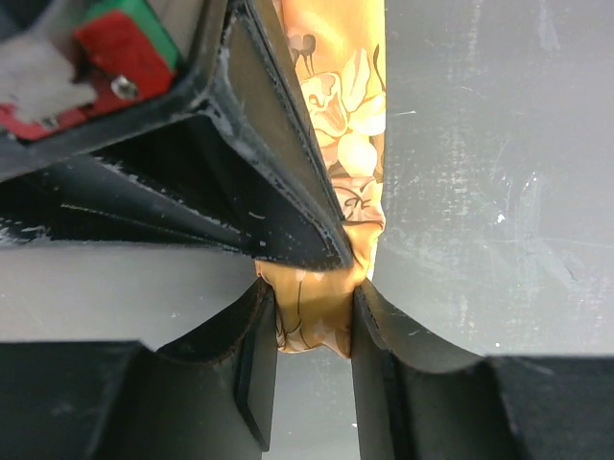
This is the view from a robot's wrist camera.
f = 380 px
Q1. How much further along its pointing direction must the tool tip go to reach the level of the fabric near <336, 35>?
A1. 44 mm

